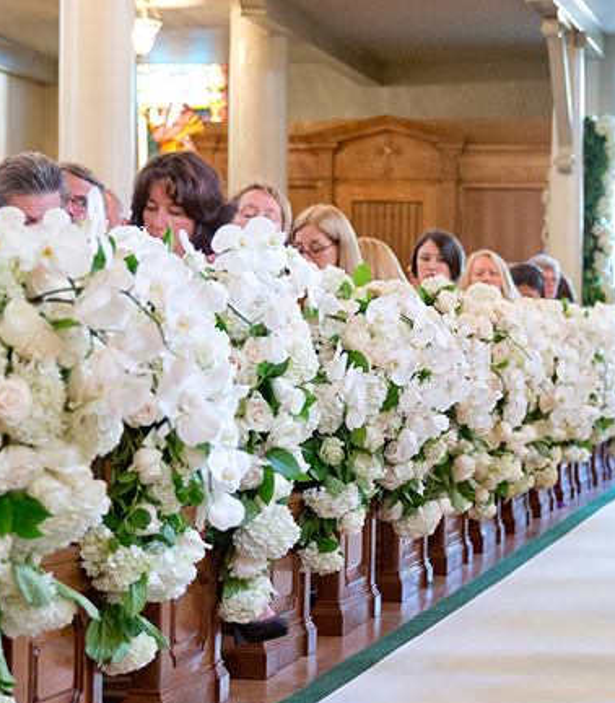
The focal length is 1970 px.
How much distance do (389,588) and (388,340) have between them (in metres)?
1.49

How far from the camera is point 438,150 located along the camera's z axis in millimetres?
18117

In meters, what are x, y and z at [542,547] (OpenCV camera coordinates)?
(1.07, 0.89, 8.92)

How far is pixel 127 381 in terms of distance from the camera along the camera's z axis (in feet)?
12.3

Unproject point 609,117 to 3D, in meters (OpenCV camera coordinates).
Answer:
(2.54, -1.96, 16.58)

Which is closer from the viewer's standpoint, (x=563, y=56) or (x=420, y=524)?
(x=420, y=524)

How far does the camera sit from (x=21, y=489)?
3.63m

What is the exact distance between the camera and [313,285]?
565 centimetres

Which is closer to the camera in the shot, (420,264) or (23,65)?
(420,264)

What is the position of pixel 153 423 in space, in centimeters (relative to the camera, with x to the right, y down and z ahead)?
(-34, 16, 440)

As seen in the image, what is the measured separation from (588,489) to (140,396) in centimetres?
870

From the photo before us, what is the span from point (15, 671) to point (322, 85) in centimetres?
1630

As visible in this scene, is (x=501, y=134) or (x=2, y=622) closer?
(x=2, y=622)

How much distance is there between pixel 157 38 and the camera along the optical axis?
58.5 ft

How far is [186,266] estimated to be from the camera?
4.57m

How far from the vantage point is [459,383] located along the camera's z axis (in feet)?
23.3

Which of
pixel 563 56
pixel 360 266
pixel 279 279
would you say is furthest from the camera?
pixel 563 56

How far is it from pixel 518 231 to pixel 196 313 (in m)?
14.1

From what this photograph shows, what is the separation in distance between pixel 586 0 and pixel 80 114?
645 centimetres

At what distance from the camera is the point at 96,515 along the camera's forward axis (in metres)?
3.69

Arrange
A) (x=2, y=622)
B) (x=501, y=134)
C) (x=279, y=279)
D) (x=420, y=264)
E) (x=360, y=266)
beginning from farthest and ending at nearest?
(x=501, y=134) → (x=420, y=264) → (x=360, y=266) → (x=279, y=279) → (x=2, y=622)

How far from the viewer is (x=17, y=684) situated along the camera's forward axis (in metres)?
4.08

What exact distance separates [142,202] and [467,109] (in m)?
13.2
